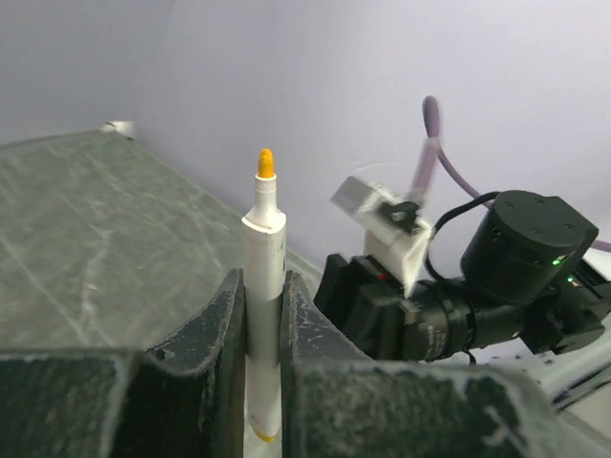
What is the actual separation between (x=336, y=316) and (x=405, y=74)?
51.6 centimetres

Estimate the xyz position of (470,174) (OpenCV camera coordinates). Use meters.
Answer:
(0.278, -0.093, 0.711)

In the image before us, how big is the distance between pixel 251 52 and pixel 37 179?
1.360ft

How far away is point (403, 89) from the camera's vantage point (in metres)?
0.69

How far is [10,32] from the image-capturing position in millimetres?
507

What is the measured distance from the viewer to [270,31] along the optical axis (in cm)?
71.6

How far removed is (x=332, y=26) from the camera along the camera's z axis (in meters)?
0.69

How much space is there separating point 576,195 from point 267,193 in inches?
28.57

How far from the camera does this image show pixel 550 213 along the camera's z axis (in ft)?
0.92

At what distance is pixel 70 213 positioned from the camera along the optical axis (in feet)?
1.88

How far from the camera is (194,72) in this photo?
0.78 m

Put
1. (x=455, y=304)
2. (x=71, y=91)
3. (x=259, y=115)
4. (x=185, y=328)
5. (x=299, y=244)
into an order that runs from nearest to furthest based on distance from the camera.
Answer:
1. (x=185, y=328)
2. (x=455, y=304)
3. (x=71, y=91)
4. (x=259, y=115)
5. (x=299, y=244)

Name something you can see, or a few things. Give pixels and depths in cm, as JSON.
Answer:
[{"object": "orange-tipped pen", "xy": [263, 239], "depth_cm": 10.5}]

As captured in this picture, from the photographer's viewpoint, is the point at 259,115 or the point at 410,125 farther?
the point at 259,115

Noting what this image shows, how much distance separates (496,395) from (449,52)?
0.71 m

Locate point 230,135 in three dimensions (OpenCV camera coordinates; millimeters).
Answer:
(-149, -184, 810)

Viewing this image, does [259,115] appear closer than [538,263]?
No

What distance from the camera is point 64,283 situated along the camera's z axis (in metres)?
0.48
